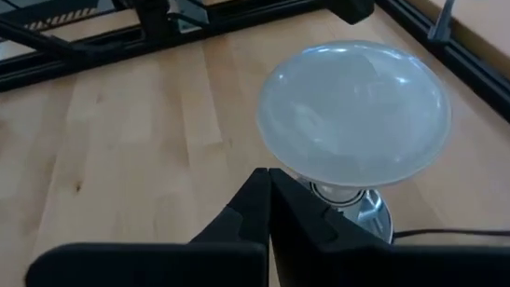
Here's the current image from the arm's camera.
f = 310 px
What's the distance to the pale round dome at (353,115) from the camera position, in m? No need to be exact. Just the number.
0.15
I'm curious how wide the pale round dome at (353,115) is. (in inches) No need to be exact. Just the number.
4
